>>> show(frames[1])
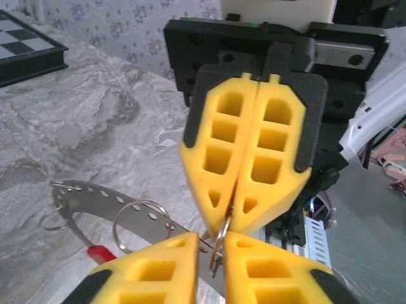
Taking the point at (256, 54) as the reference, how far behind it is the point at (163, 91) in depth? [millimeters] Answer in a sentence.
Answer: The offset in depth of the point at (163, 91) relative to the point at (256, 54) is 484 mm.
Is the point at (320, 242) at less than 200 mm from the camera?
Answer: no
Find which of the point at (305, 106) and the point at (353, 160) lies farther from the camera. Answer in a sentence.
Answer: When the point at (305, 106) and the point at (353, 160) are compared by camera distance, the farther is the point at (353, 160).
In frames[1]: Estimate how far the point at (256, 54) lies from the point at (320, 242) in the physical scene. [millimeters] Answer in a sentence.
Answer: A string stretched from the point at (320, 242) to the point at (256, 54) would measure 414 mm.
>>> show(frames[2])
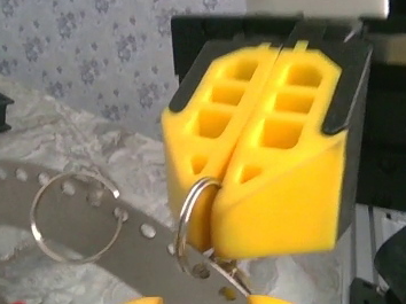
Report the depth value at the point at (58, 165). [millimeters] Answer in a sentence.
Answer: The point at (58, 165) has a depth from the camera of 571 mm.
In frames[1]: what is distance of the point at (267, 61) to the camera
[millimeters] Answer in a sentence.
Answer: The depth at the point at (267, 61) is 103 mm.
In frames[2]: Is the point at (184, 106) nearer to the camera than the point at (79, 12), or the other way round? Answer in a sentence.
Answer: Between the point at (79, 12) and the point at (184, 106), the one more in the foreground is the point at (184, 106).
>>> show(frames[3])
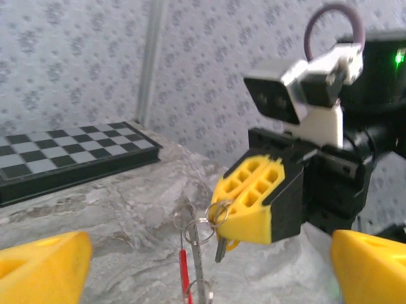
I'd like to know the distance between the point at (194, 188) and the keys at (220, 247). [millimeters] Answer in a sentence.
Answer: From the point at (194, 188) to the keys at (220, 247) it is 417 mm.
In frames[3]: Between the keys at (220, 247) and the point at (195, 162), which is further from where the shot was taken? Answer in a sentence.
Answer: From the camera's viewpoint, the farther of the point at (195, 162) and the keys at (220, 247) is the point at (195, 162).
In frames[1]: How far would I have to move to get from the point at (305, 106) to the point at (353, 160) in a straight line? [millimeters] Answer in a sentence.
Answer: The segment joining the point at (305, 106) and the point at (353, 160) has a length of 691 mm.
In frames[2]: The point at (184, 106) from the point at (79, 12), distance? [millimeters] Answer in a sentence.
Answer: Measured point to point, the point at (184, 106) and the point at (79, 12) are 699 mm apart.
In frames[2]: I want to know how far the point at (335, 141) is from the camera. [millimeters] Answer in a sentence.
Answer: The point at (335, 141) is at a depth of 108 mm.
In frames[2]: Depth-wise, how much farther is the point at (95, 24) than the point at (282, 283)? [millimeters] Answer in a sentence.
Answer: Along the depth axis, the point at (95, 24) lies beyond the point at (282, 283) by 255 mm.
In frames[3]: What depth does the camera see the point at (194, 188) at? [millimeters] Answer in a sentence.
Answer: The point at (194, 188) is at a depth of 599 mm.
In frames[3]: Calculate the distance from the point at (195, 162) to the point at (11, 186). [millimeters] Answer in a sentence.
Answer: The real-world distance between the point at (195, 162) and the point at (11, 186) is approximately 425 mm.
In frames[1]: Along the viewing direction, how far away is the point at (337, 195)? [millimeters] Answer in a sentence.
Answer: From the lens, the point at (337, 195) is about 541 mm away.
